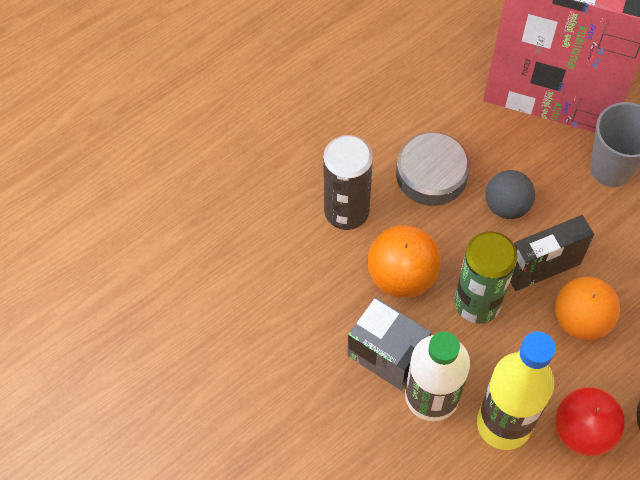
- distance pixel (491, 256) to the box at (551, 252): 0.10m
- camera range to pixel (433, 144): 1.39m
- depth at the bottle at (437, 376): 1.17m
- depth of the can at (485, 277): 1.21m
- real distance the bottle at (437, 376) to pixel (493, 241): 0.16m
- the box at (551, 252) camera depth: 1.28m
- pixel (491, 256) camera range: 1.22m
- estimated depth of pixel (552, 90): 1.39m
